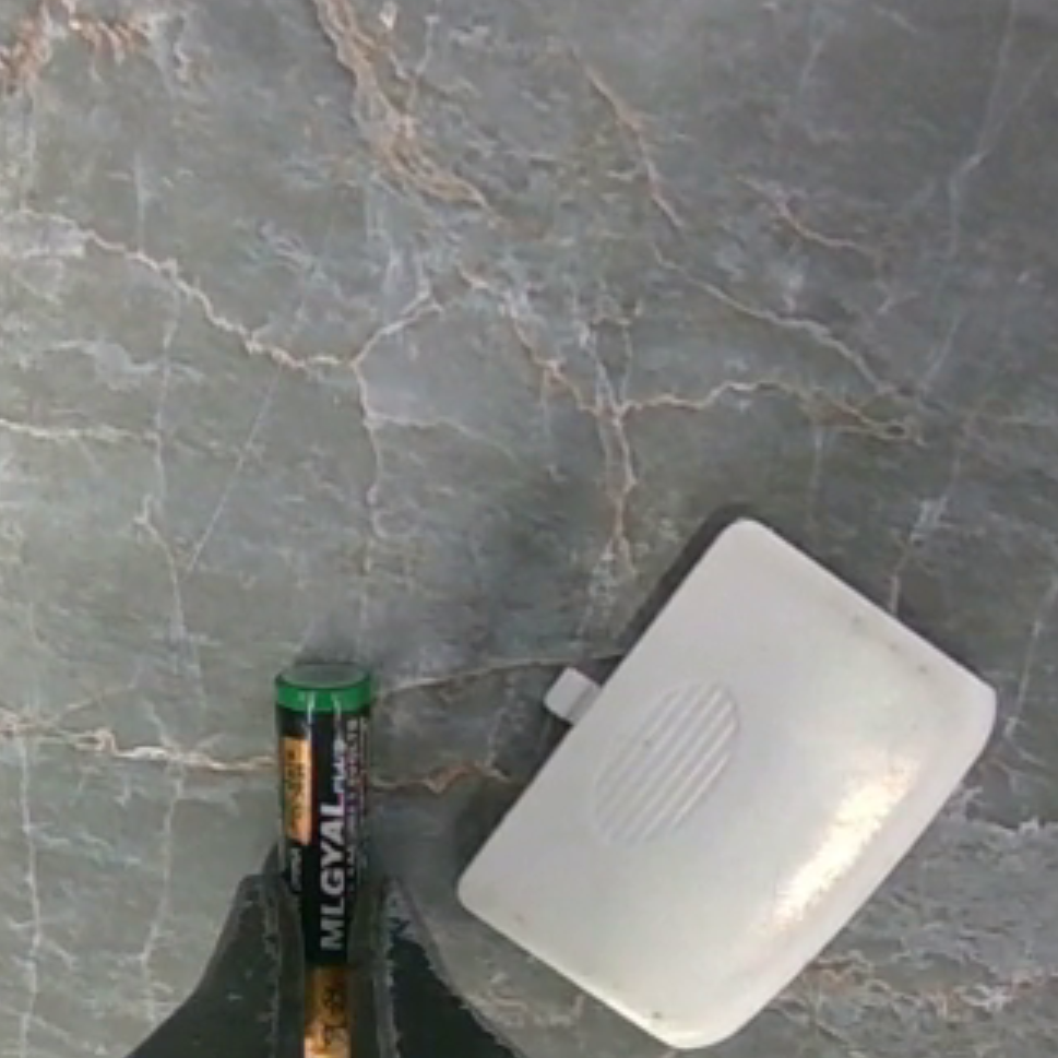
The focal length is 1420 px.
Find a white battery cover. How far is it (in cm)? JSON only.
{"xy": [725, 784], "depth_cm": 14.1}
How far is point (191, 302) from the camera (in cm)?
13.3
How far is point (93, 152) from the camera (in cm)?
12.9
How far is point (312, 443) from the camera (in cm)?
13.7
